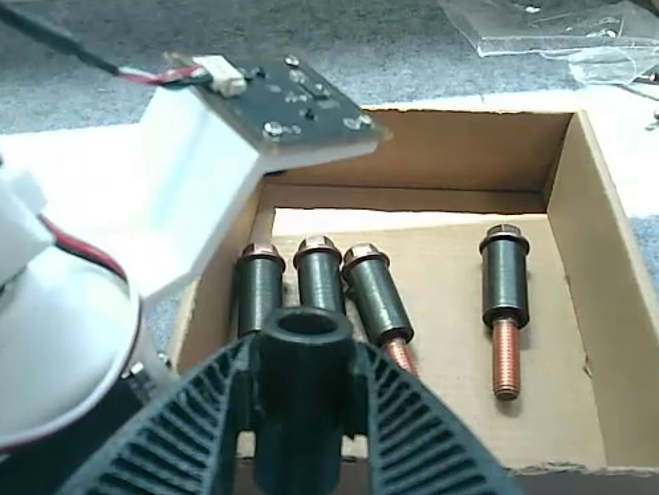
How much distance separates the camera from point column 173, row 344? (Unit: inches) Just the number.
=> 7.1
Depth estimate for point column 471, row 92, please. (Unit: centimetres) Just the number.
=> 34.7
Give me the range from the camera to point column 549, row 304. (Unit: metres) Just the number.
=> 0.251
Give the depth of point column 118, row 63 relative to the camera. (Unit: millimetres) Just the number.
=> 368
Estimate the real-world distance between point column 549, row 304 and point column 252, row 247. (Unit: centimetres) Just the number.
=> 12.6
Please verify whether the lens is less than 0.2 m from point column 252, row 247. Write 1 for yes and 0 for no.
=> 0
